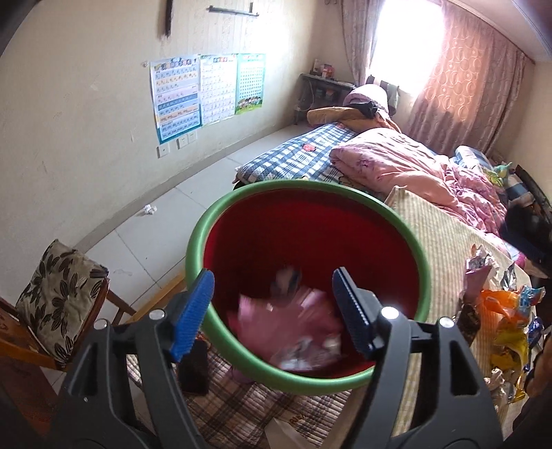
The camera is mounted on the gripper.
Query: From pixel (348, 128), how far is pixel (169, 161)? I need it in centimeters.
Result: approx. 135.0 cm
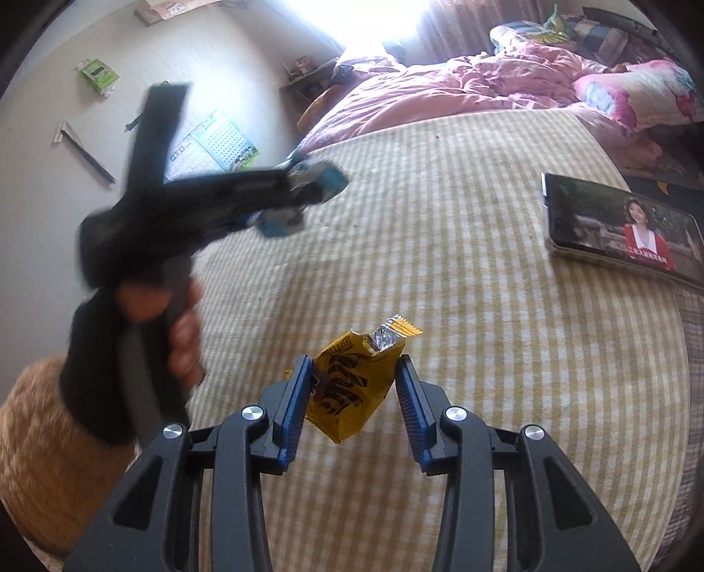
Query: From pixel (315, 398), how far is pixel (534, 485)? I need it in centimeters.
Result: approx. 9.5 cm
